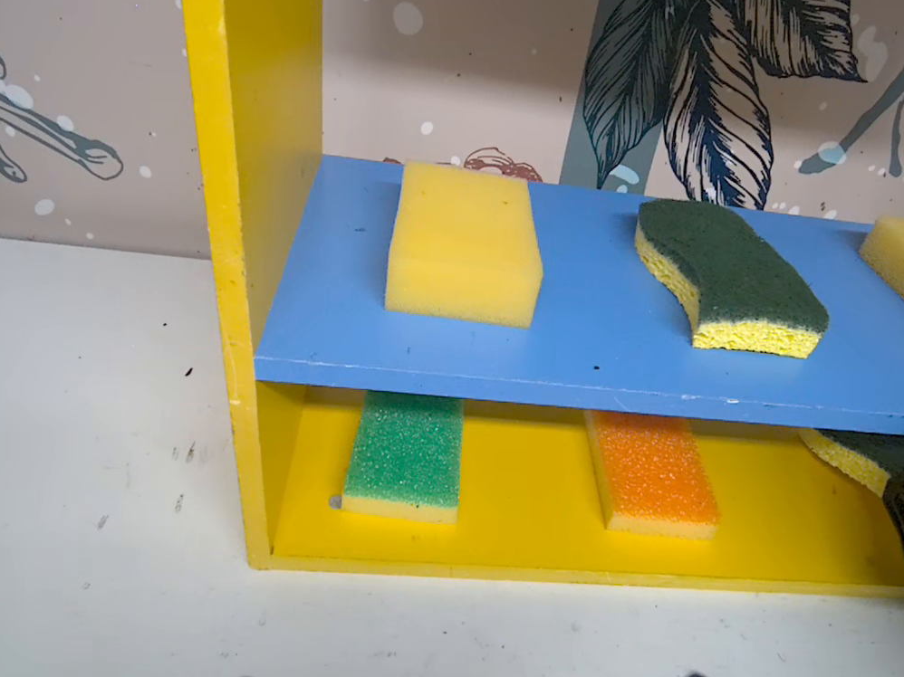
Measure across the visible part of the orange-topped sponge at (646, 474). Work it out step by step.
Actual size ≈ 7.6 cm
Edges: (589, 470), (708, 480)
Size in pixels = √((708 − 589)² + (480 − 470)²) = 119 px
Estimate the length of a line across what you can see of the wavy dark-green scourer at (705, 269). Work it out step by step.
Actual size ≈ 11.8 cm
Edges: (640, 206), (797, 358)
Size in pixels = √((797 − 640)² + (358 − 206)²) = 219 px
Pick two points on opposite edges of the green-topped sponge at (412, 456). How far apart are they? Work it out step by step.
Actual size ≈ 6.6 cm
Edges: (352, 450), (460, 462)
Size in pixels = √((460 − 352)² + (462 − 450)²) = 109 px
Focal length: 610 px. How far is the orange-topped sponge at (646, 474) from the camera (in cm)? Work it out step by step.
Depth = focal length × actual size ÷ size in pixels = 610 × 7.6 ÷ 119 = 39.0 cm
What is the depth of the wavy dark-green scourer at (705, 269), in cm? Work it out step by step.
Depth = focal length × actual size ÷ size in pixels = 610 × 11.8 ÷ 219 = 32.9 cm
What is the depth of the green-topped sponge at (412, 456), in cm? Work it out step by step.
Depth = focal length × actual size ÷ size in pixels = 610 × 6.6 ÷ 109 = 36.9 cm
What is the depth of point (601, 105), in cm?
53.9
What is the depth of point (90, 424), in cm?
39.7
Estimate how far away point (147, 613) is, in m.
0.31
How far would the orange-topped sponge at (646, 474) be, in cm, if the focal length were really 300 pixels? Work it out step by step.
Depth = focal length × actual size ÷ size in pixels = 300 × 7.6 ÷ 119 = 19.2 cm
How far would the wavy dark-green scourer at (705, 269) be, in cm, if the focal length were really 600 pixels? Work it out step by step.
Depth = focal length × actual size ÷ size in pixels = 600 × 11.8 ÷ 219 = 32.3 cm
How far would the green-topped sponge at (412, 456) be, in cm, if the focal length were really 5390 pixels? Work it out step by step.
Depth = focal length × actual size ÷ size in pixels = 5390 × 6.6 ÷ 109 = 326.4 cm
